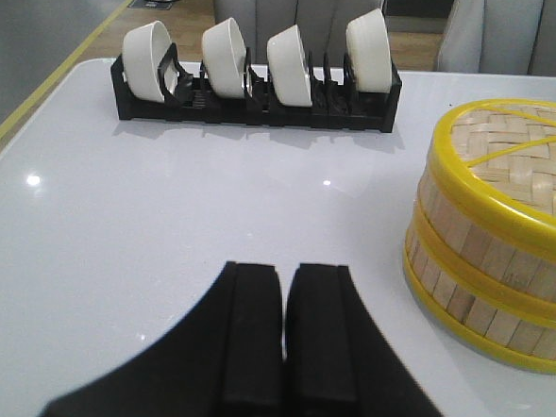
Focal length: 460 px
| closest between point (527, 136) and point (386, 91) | Point (527, 136). |
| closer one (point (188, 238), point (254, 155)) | Point (188, 238). |
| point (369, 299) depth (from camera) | 439 millimetres. |
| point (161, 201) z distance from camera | 540 millimetres. |
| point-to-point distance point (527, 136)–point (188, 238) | 334 millimetres. |
